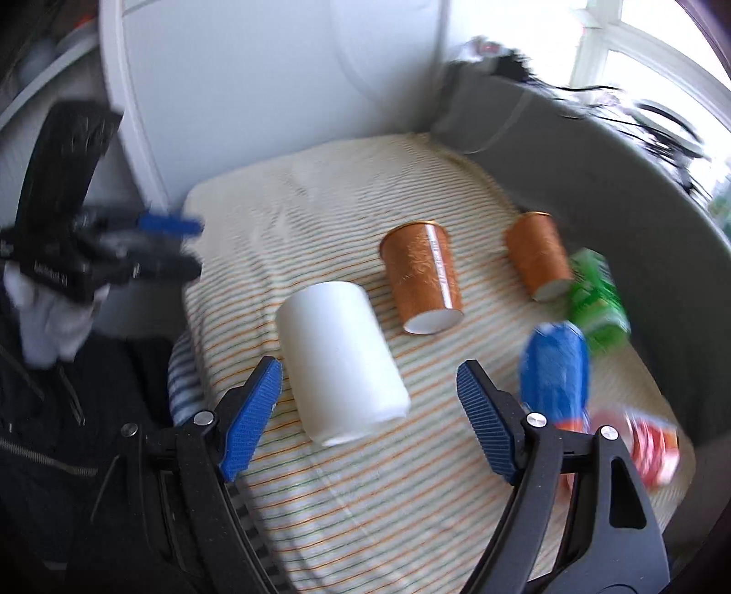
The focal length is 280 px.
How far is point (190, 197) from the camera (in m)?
0.40
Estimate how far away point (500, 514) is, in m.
0.14
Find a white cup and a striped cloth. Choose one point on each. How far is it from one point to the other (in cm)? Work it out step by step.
White cup: at (348, 390), depth ≈ 15.0 cm
Striped cloth: at (399, 510), depth ≈ 15.4 cm
Gap in the image plane ≈ 10.6 cm
Depth gap = 15.4 − 15.0 = 0.4 cm
Straight-line distance = √(gap in the image plane² + depth gap²) = √(10.6² + 0.4²) = 10.6 cm
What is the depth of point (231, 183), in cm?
41.2
